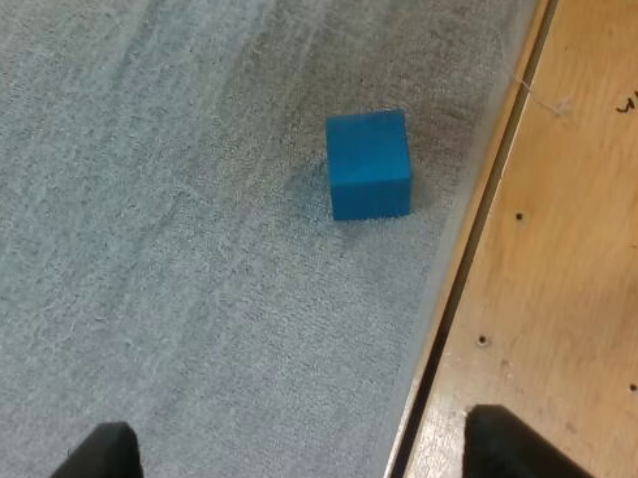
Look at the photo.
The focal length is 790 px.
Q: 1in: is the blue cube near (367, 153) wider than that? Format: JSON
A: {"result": true}
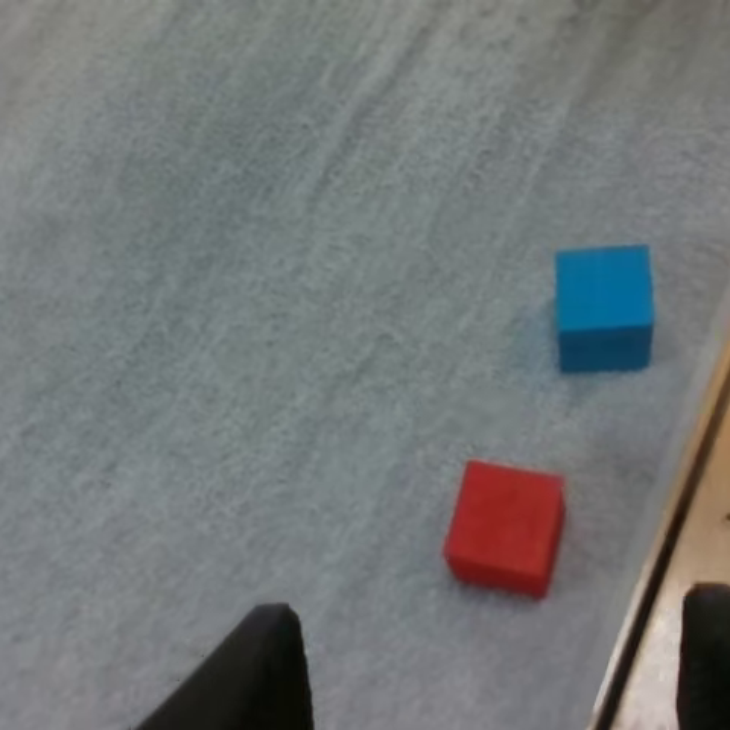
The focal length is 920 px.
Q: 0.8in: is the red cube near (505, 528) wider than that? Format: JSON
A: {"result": true}
